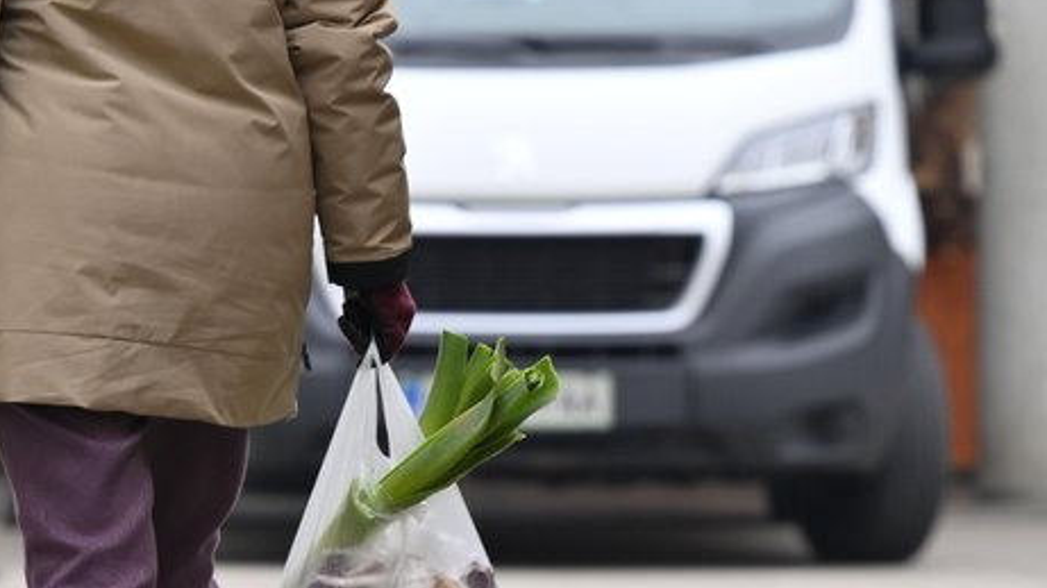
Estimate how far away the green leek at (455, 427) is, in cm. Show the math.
Edge pixels: (460, 334), (331, 548)
Physical size ≈ 28.2 cm
Size in pixels = √((460 − 331)² + (548 − 334)²) = 250 px
Focal length ≈ 8240 px
Distance from the camera = focal length × physical size / size in pixels = 8240 × 28.2 / 250 = 929.5 cm
